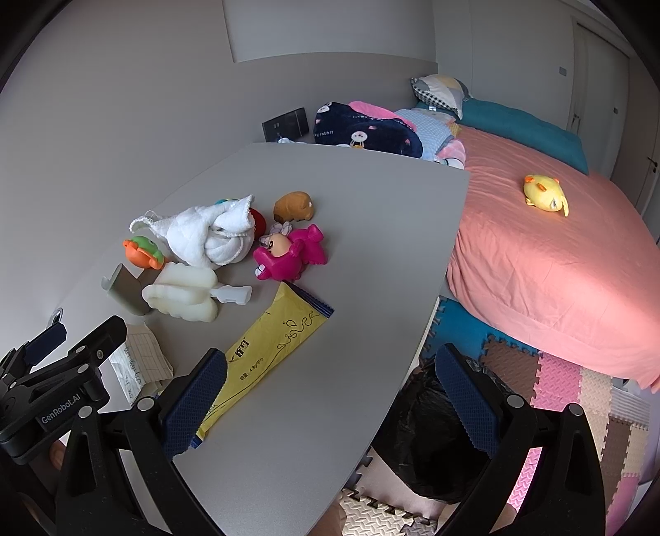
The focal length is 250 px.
**Question:** Estimate the extra distance from the camera to the surface at (356, 70) compared with the surface at (280, 273). A rough figure will do. Answer in a sentence.
**Answer:** From the viewpoint, the surface at (356, 70) is farther than the surface at (280, 273) by approximately 55 centimeters.

**Question:** Tell me the distance between the surface at (524, 367) and the surface at (438, 241). A rough figure will do. Answer in a sentence.
**Answer:** From the surface at (524, 367) to the surface at (438, 241) it is 96 centimeters.

**Question:** Looking at this photo, what's the depth of the surface at (529, 314)? A rough figure will do. Answer in a sentence.
**Answer:** The z-distance from the camera to the surface at (529, 314) is 71 centimeters.

**Question:** The surface at (356, 340): more than 12 centimeters from the lens or not?
**Answer:** Yes.

**Question:** So which is further, the surface at (438, 241) or the surface at (524, 367)? Answer in a sentence.
**Answer:** In this photo, of the surface at (438, 241) and the surface at (524, 367), the more distant one is the surface at (524, 367).

**Question:** How far would I have to move to get from the surface at (356, 70) to the surface at (529, 314) in a straight line? A rough figure will do. Answer in a sentence.
**Answer:** The Euclidean distance from the surface at (356, 70) to the surface at (529, 314) measures 114 centimeters.

**Question:** How far does the camera sit from the surface at (468, 424)? A rough figure will do. Answer in a sentence.
**Answer:** The surface at (468, 424) lies at roughly 7 centimeters from the camera.

